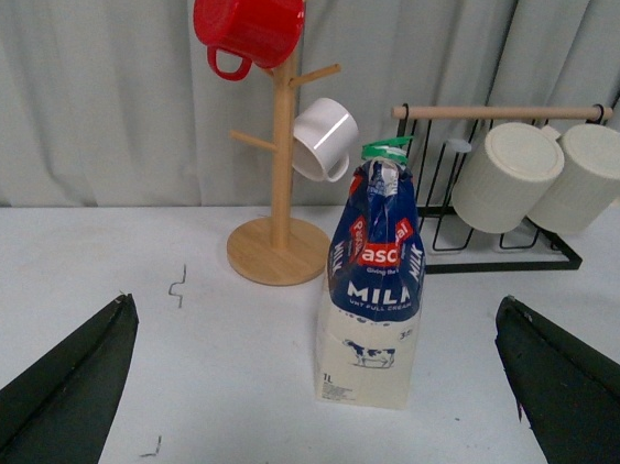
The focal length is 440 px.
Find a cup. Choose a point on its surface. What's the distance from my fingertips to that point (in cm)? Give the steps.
Where the fingertips would meet: at (307, 299), depth ≈ 10.2 cm
Cup: at (248, 15), depth ≈ 34.3 cm
Forward = object depth - fingertip depth = 34.3 - 10.2 = 24.1 cm
Right of the fingertips ≈ -2.5 cm
Down from the fingertips ≈ -17.1 cm
Straight-line distance = √(forward² + right² + down²) = √(24.1² + (-2.5)² + (-17.1)²) = 29.7 cm
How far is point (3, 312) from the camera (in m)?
0.45
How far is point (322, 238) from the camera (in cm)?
54.6
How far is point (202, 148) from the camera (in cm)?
54.9
